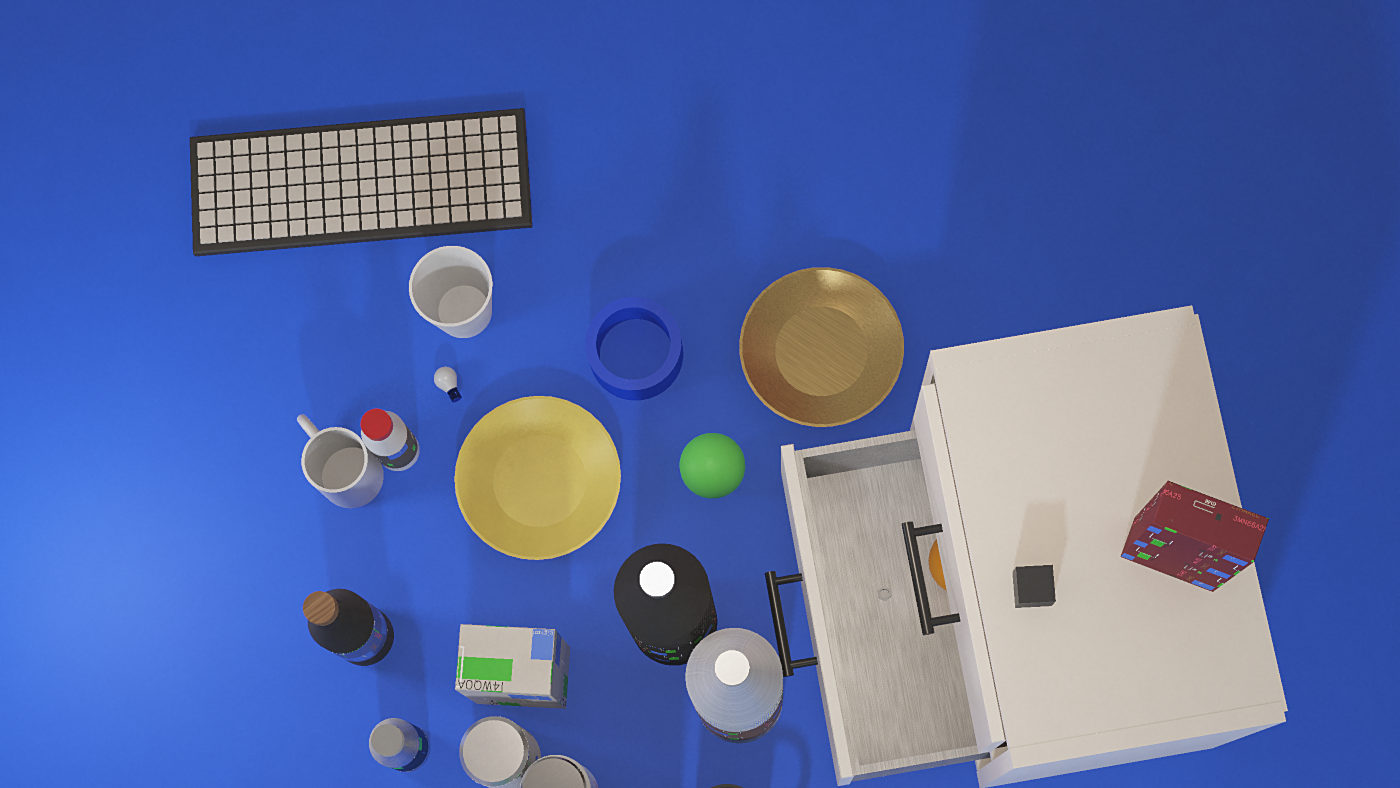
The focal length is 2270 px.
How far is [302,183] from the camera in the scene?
2.394 metres

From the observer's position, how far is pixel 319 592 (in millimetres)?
2078

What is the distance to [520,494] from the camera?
7.620 ft

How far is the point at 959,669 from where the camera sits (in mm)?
2251

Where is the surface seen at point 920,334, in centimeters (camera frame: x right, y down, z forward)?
(22.8, -6.2, 234.8)

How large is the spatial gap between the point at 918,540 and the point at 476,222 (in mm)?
568

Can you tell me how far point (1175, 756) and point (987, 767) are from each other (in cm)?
23.0

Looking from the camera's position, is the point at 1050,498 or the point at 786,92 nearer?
the point at 1050,498

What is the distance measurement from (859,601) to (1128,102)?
606 mm

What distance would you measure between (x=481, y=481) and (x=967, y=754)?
1.874ft

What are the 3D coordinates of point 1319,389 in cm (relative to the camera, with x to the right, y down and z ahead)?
(63.4, -0.5, 232.0)

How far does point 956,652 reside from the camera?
7.398ft

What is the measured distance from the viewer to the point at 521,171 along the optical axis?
238.8cm

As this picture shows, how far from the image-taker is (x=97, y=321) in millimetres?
2384

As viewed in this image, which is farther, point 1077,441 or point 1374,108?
point 1374,108

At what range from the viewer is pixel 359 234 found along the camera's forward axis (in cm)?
238.0

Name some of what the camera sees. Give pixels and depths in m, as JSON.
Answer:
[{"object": "bottle", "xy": [389, 439], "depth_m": 2.229}, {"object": "ball", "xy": [712, 465], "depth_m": 2.258}]
